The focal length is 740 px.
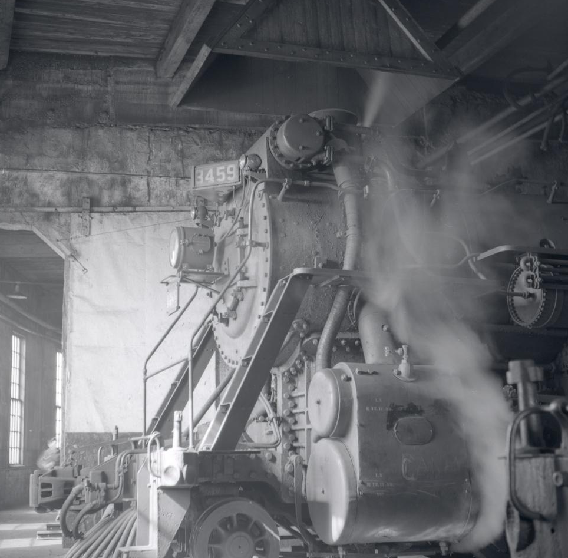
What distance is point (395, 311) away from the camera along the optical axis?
16.7 feet

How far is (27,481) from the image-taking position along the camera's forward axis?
19.3 metres

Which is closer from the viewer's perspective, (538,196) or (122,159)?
(538,196)

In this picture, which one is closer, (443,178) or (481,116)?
(443,178)

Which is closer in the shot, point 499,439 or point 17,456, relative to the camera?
point 499,439

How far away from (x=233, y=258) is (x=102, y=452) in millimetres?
2776

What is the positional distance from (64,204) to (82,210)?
0.23 m

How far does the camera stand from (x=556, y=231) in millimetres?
5456

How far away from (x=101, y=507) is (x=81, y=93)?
543 centimetres

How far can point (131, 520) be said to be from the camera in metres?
5.29

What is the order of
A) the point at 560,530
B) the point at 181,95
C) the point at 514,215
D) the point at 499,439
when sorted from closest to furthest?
the point at 560,530 < the point at 499,439 < the point at 514,215 < the point at 181,95

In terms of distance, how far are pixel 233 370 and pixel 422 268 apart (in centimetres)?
157

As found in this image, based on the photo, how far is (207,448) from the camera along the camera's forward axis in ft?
16.5

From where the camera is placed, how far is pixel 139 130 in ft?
30.9

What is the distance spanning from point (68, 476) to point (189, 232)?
247 centimetres

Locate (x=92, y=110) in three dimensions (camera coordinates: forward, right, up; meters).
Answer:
(9.32, -2.41, 2.12)

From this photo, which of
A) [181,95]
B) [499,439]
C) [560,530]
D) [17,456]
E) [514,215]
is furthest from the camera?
[17,456]

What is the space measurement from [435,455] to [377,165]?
85.7 inches

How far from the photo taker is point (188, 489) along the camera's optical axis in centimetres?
479

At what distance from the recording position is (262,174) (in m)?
5.43

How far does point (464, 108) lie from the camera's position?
1031 cm

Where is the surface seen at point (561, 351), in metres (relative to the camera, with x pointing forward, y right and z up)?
(5.16, 1.92, -0.50)

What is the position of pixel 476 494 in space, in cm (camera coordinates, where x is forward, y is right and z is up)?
(443, 115, -128)
